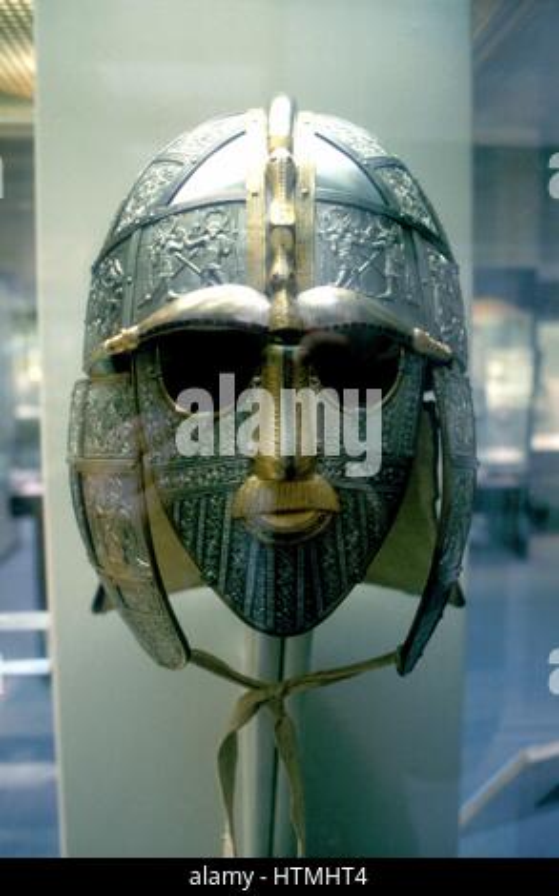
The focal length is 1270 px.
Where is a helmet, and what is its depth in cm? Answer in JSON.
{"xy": [264, 332], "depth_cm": 67.8}
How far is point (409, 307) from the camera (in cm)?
72.2
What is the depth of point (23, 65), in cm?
87.9
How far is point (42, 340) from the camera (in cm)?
89.1
